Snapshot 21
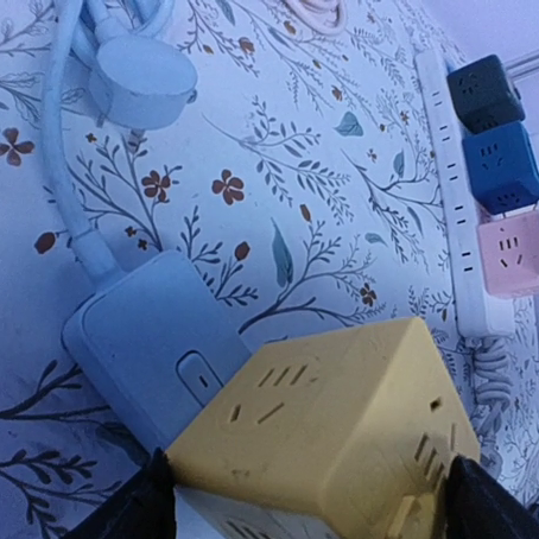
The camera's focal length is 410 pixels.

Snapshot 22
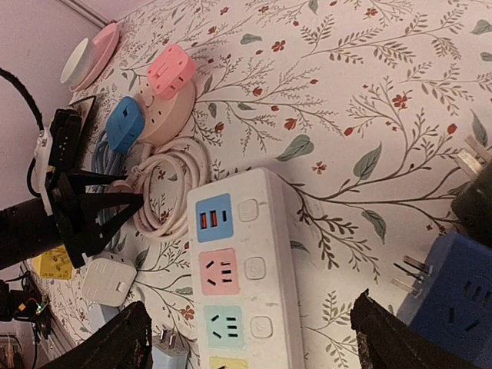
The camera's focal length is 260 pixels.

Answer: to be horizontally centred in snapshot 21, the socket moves left.
